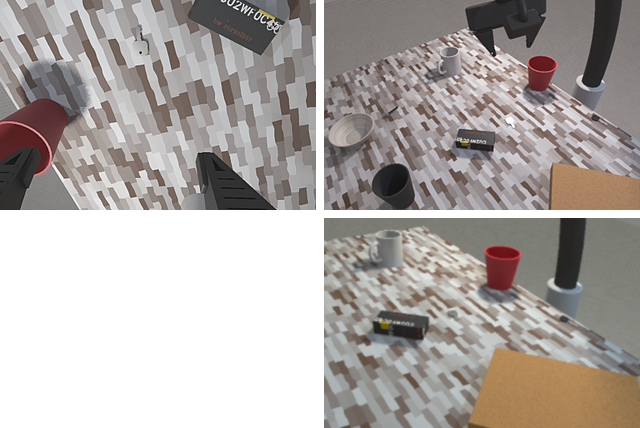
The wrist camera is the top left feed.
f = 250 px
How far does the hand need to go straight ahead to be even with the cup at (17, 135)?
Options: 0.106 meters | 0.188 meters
0.188 meters
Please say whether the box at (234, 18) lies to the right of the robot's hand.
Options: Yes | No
Yes
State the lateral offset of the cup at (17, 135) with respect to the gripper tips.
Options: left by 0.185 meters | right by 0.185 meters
left by 0.185 meters
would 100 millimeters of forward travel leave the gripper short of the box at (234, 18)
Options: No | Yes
Yes
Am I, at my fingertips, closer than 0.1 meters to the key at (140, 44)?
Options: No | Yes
No
